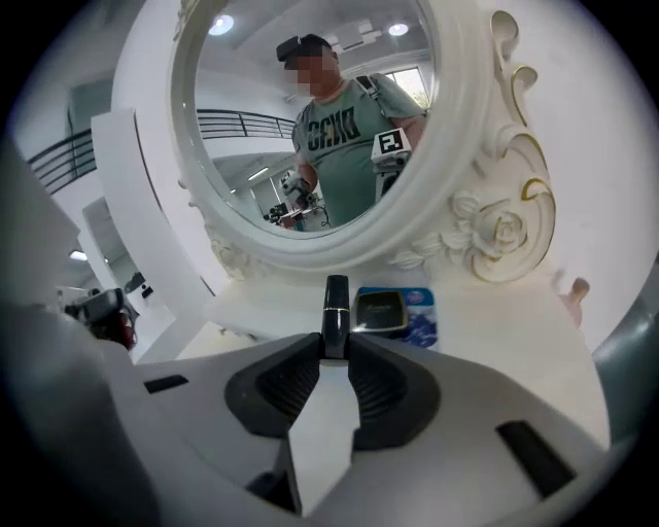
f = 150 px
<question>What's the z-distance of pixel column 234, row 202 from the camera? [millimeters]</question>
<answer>291 millimeters</answer>
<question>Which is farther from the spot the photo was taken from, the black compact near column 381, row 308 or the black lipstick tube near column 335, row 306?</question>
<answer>the black compact</answer>
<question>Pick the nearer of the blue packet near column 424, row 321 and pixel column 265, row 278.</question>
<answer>the blue packet near column 424, row 321</answer>
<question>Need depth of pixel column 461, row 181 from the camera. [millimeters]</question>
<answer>113 millimeters</answer>
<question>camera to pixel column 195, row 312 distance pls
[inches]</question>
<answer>26.0 inches</answer>
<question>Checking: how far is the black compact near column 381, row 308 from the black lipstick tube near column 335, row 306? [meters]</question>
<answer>0.099 meters</answer>
